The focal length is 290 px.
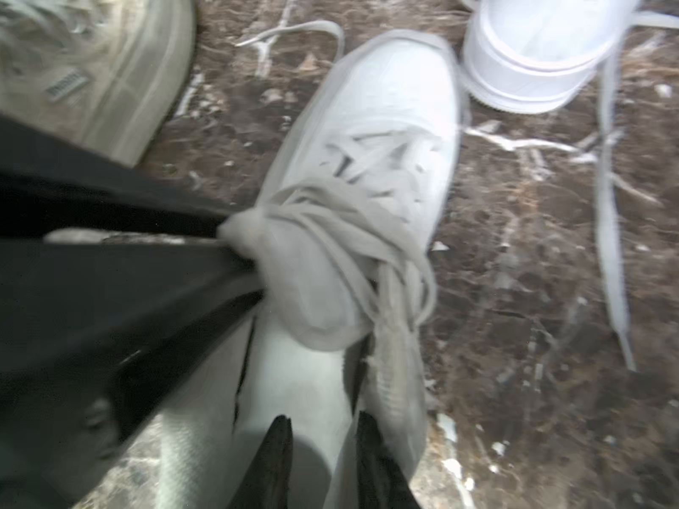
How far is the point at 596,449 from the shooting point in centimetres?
16.1

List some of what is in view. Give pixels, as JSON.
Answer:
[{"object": "pale insole", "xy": [298, 388]}]

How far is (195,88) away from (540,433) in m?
0.324

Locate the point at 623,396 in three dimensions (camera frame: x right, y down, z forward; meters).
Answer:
(0.155, 0.073, 0.165)

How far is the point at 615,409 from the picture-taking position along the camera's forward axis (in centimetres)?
16.4

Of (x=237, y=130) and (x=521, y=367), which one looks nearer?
(x=521, y=367)

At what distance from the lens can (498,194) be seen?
0.191 metres

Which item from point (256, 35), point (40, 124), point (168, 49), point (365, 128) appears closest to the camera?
point (365, 128)

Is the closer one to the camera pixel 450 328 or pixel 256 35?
pixel 450 328

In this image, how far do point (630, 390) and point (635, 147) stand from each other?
13.4 centimetres

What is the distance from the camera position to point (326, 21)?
8.92 inches

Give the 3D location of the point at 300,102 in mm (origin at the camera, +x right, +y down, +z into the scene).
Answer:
(-30, -107, 216)

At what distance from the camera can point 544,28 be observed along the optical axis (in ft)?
0.486

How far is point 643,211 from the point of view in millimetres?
181

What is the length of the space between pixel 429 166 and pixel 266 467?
0.120m

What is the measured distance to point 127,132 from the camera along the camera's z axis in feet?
0.668

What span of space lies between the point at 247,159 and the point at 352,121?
0.338 feet

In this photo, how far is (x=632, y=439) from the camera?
16.1 cm
